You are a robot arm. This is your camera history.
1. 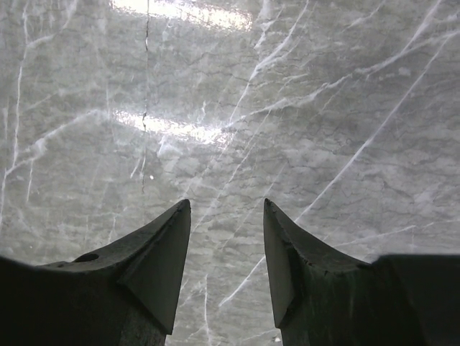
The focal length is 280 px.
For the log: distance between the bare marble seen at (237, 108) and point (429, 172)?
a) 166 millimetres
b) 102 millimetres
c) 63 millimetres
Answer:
a
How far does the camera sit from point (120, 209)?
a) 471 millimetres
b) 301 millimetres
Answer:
b
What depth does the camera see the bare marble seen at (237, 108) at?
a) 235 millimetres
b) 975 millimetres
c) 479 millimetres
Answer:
a
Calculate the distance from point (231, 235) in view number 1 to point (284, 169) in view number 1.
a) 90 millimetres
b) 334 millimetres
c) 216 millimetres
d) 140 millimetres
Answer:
a
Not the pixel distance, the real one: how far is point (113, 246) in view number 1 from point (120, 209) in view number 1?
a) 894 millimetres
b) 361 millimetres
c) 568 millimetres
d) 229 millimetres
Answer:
d
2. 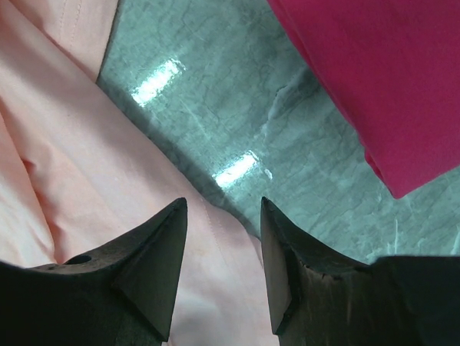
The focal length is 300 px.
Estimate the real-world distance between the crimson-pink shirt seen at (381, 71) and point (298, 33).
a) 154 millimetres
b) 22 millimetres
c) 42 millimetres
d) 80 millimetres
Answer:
c
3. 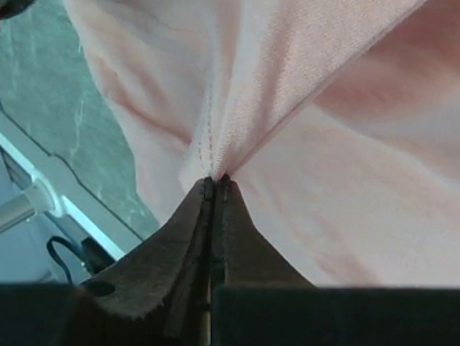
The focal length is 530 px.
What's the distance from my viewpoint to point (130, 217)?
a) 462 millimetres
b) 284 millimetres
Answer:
a
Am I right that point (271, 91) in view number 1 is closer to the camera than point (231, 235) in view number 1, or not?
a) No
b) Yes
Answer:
b
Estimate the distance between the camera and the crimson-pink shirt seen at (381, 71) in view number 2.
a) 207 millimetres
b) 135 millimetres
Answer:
b
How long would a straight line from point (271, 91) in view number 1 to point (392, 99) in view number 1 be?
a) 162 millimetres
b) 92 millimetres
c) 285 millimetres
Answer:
b
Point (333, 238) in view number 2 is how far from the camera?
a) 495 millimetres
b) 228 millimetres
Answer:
b
